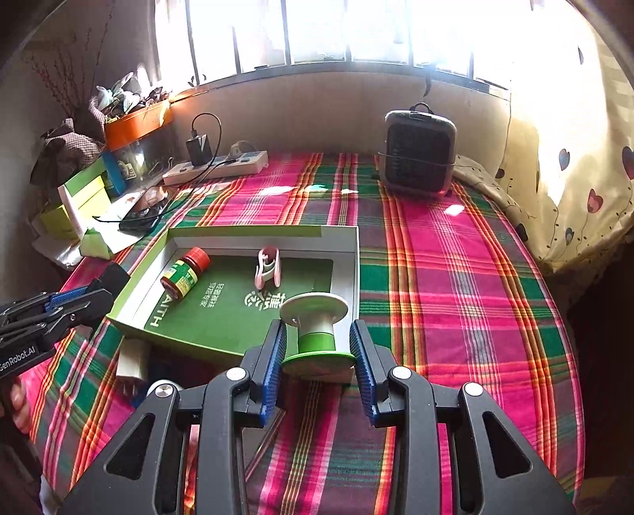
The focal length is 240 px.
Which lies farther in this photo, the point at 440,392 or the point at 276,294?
the point at 276,294

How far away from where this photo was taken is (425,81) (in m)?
0.368

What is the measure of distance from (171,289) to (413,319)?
0.773 feet

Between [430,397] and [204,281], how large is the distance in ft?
0.802

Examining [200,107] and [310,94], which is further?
[200,107]

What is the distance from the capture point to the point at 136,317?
0.213 m

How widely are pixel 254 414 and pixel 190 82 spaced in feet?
2.584

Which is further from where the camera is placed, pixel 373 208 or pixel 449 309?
pixel 373 208

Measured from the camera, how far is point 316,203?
0.350 meters

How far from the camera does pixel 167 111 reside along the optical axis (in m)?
0.503

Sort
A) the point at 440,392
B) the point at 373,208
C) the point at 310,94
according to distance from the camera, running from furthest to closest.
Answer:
the point at 310,94, the point at 373,208, the point at 440,392

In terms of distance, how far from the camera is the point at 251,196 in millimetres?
381

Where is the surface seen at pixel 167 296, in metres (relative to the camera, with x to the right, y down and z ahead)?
(-0.166, 0.034, 0.236)

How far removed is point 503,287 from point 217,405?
28.7 centimetres

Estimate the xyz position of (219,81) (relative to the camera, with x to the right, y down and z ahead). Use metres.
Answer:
(-0.252, -0.487, 0.468)

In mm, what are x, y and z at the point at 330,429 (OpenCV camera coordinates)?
(11, 114, 142)

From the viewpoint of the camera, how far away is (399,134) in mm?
299

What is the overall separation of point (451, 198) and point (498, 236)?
0.109m

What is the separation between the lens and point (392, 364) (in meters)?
0.083

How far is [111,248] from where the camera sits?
27.1cm

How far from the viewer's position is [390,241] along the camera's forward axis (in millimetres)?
279

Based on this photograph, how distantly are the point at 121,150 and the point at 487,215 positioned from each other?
86.2 cm

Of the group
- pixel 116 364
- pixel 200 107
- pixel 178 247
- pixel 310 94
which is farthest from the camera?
pixel 200 107
